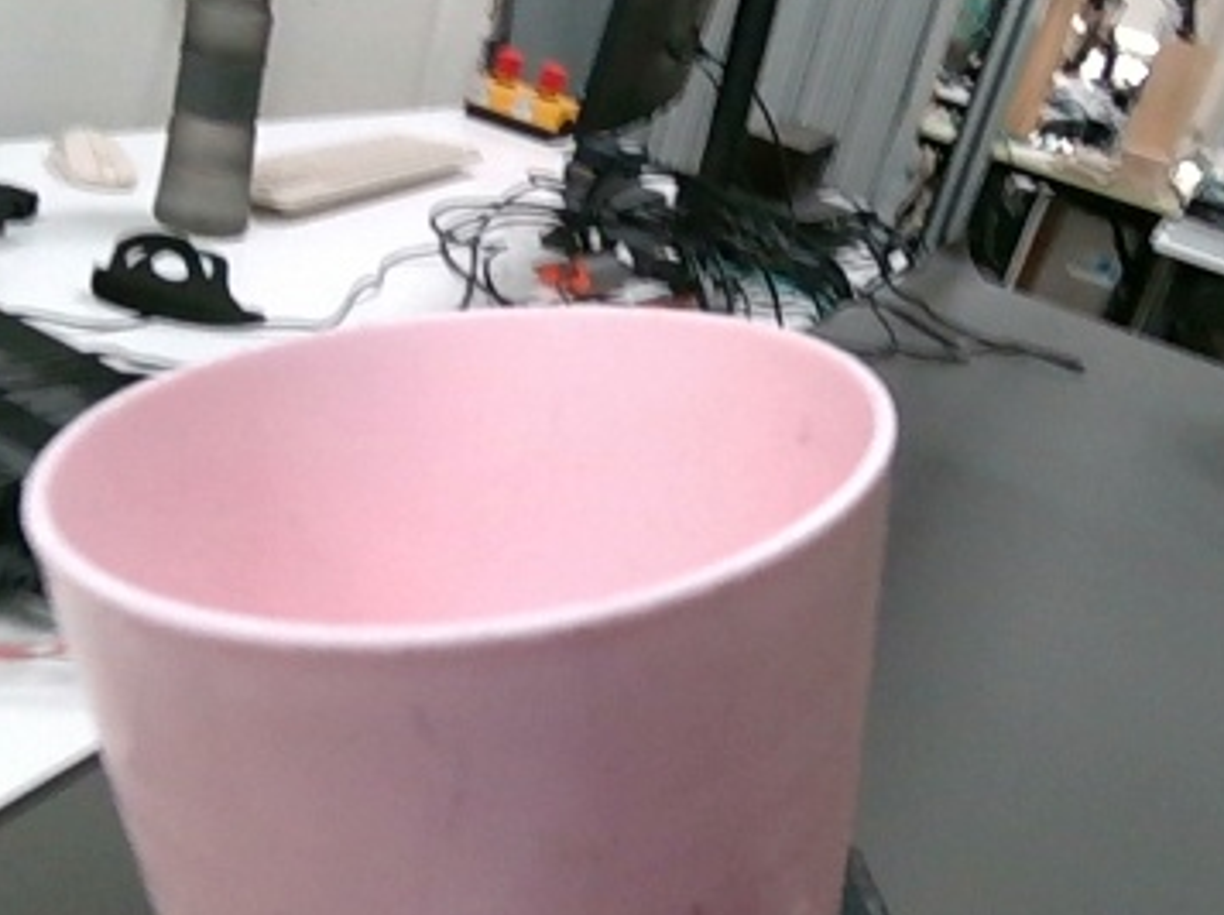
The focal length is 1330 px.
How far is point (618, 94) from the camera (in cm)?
119.8
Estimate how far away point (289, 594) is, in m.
0.139
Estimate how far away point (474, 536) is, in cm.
15.1
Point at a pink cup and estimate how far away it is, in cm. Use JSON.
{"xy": [618, 690], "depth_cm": 9.1}
